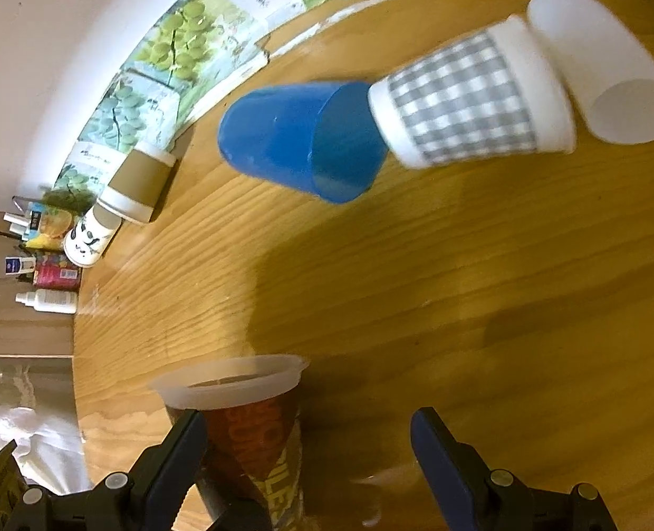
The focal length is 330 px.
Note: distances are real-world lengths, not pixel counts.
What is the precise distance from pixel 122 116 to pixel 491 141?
0.48 metres

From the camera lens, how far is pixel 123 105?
0.36 m

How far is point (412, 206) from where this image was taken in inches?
6.92

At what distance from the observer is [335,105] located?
5.70 inches

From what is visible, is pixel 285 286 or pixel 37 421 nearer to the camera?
pixel 285 286

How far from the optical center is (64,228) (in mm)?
456

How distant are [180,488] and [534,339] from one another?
0.514ft

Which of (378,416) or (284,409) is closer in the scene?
(284,409)

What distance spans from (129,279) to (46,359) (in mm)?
401

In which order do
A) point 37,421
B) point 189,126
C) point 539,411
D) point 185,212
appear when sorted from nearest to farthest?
point 539,411
point 185,212
point 189,126
point 37,421

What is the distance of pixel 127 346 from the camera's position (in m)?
0.33

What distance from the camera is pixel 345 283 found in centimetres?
18.9

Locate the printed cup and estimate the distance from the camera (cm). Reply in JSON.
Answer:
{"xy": [248, 444], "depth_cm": 12.0}

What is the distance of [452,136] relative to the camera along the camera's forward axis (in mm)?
128

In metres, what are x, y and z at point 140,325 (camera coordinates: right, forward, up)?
(-0.209, 0.317, -0.060)

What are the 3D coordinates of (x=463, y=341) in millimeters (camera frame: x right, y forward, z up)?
(67, 146, -35)

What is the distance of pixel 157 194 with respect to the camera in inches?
12.67

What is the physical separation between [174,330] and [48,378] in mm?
507
